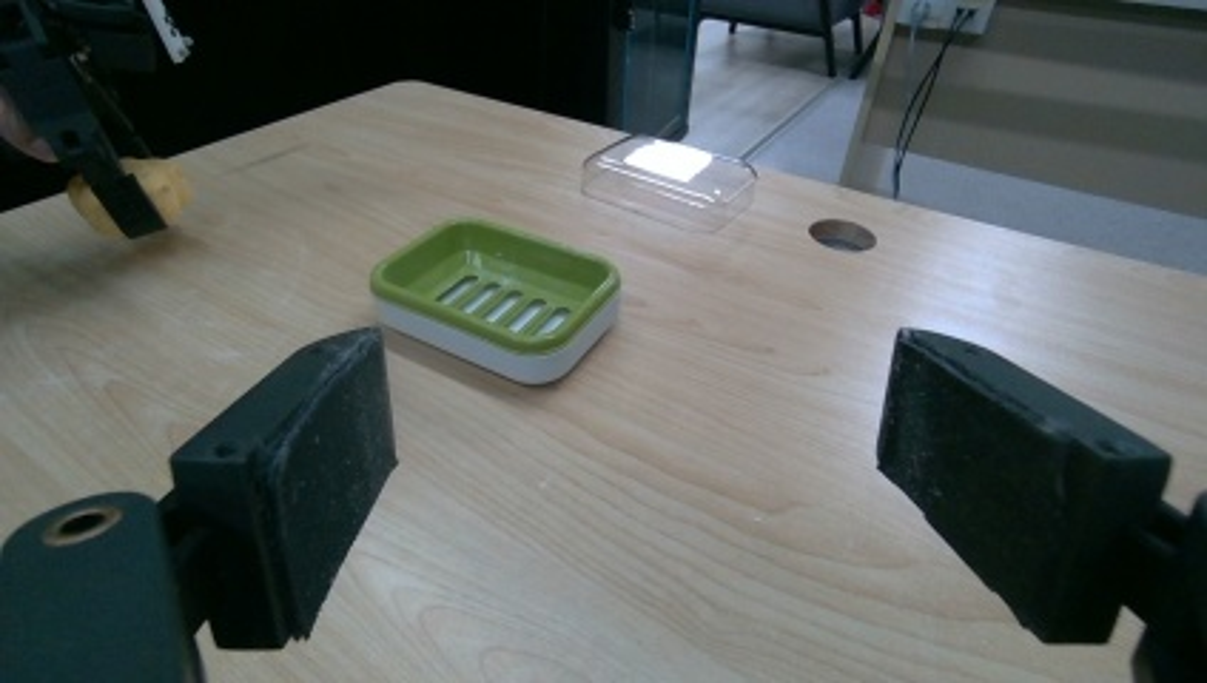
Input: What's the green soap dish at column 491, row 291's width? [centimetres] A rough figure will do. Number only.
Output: 14
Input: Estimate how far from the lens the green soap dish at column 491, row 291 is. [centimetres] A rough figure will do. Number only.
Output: 39
